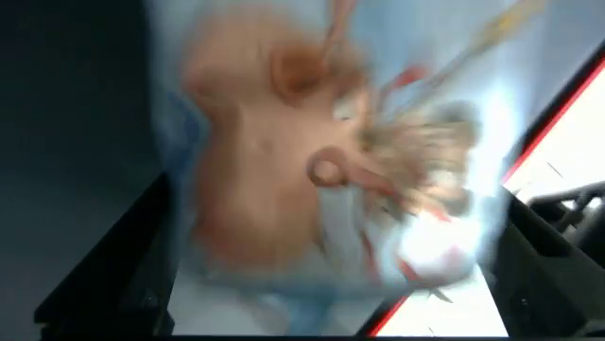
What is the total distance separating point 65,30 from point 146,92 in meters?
0.040

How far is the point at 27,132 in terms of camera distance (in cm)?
14.1

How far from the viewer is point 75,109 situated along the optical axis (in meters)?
0.142

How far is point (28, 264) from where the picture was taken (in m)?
0.155

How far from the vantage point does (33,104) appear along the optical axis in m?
0.138

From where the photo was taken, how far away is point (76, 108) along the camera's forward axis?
0.142 metres

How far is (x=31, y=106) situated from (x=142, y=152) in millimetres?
49

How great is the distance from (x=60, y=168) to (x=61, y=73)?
44mm

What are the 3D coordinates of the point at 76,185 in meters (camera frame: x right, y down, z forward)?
(-0.111, 0.004, 0.151)

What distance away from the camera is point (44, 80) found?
137mm

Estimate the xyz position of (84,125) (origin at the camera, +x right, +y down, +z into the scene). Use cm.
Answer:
(-10.3, -2.4, 14.5)

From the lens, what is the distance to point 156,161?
6.12 inches

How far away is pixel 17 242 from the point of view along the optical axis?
0.152 metres

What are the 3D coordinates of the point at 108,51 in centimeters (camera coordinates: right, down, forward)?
(-8.8, -5.7, 13.9)

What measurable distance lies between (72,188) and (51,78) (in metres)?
0.051

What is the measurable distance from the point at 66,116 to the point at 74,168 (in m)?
0.024

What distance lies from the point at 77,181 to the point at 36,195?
0.063 feet

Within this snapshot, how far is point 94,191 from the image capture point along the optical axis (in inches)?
6.03
